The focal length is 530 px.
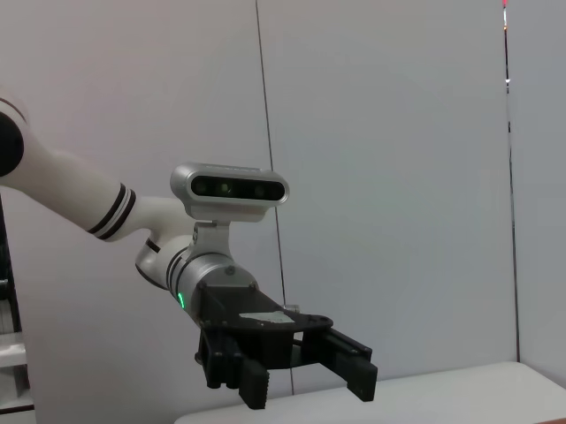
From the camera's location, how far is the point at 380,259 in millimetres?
981

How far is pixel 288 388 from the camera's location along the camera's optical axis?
97.3 cm

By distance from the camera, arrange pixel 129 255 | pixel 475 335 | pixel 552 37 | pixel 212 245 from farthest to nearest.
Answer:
pixel 475 335
pixel 129 255
pixel 552 37
pixel 212 245

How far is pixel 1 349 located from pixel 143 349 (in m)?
0.34

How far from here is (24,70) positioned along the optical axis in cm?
84.9

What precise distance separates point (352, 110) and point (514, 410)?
0.55 m

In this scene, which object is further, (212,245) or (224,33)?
(224,33)

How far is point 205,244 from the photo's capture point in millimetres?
537

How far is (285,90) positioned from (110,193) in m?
0.42

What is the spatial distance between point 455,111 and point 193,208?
61.7cm

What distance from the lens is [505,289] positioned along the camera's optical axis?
3.384 feet

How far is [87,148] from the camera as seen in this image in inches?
34.58

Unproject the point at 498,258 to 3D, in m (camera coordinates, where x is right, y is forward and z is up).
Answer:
(0.395, 1.015, -0.085)

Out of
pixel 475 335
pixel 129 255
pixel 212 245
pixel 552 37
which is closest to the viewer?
pixel 212 245

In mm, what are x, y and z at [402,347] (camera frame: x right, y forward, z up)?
(216, 1018, -255)

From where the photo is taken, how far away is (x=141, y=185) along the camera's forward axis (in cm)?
89.9

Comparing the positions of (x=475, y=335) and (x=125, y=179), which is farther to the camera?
(x=475, y=335)

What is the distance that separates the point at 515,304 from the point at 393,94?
1.541ft

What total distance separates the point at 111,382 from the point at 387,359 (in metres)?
0.50

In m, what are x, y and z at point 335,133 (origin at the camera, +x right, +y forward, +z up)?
(0.082, 0.937, 0.139)

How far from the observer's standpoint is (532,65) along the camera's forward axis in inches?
34.64

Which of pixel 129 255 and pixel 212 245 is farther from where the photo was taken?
pixel 129 255

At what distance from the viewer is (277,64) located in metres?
0.90
